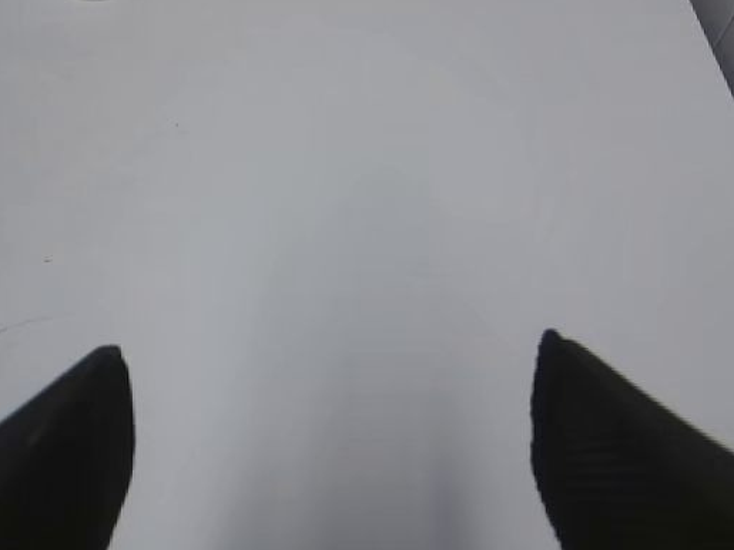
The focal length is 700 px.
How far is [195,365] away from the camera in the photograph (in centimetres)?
34.2

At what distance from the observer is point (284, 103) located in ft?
1.472

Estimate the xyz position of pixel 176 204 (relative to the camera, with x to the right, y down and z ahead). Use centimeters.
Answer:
(-10.9, -4.0, 39.6)

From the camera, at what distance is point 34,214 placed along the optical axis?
383 mm

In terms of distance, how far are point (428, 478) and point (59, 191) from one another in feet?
0.840

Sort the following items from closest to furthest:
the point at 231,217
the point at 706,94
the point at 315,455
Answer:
the point at 315,455 → the point at 231,217 → the point at 706,94

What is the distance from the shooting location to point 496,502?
32.0 centimetres

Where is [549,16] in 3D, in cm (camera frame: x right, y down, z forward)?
(13.7, -19.5, 52.5)

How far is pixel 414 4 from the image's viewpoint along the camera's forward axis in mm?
519

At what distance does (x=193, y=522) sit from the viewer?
0.993 ft

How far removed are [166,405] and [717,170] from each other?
35.9cm

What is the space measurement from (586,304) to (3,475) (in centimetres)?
34.3

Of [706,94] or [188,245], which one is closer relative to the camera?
[188,245]

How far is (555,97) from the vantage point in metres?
0.473

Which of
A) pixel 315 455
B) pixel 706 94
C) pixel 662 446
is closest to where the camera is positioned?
pixel 662 446

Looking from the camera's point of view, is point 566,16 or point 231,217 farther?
point 566,16

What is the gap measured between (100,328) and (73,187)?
9.7cm

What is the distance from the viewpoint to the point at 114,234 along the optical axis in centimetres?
38.0

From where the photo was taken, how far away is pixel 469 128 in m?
0.450

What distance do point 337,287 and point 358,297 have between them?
1.3 centimetres

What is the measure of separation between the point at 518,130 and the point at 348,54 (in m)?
0.129

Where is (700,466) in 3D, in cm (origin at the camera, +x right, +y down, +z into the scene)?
(3.7, 2.1, 8.1)

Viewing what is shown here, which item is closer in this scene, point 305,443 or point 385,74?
point 305,443
